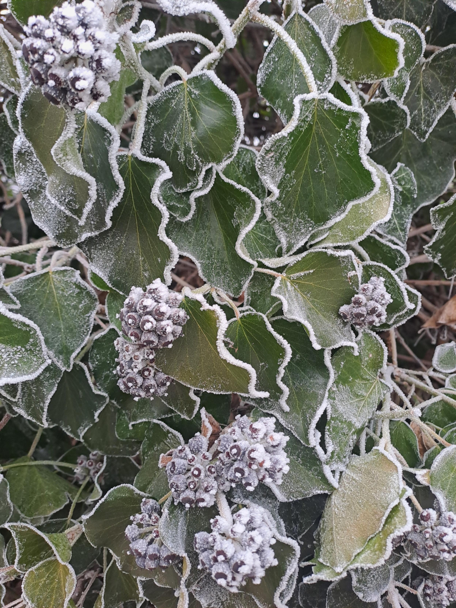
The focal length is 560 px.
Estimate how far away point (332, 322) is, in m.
0.30
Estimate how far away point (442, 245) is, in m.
0.36
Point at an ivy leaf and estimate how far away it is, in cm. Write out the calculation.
Position in the image: (310, 169)
Opposite edges: (284, 253), (338, 101)
Size in pixels = √((338 − 284)² + (253 − 101)²) = 161 px
Real size ≈ 8.0 cm
Distance from the camera = focal length × real size ÷ size in pixels = 560 × 8.0 ÷ 161 = 27.8 cm
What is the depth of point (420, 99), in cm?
36.0
